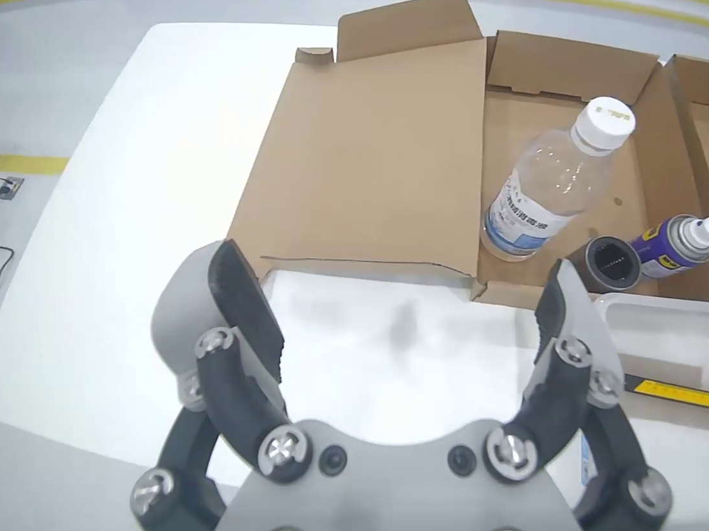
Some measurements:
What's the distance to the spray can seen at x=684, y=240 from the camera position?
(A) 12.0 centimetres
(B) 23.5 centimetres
(B)
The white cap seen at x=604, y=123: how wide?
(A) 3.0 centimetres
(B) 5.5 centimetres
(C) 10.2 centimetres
(A)
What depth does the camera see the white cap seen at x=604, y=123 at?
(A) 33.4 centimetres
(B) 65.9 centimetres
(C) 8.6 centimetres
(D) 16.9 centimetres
(D)
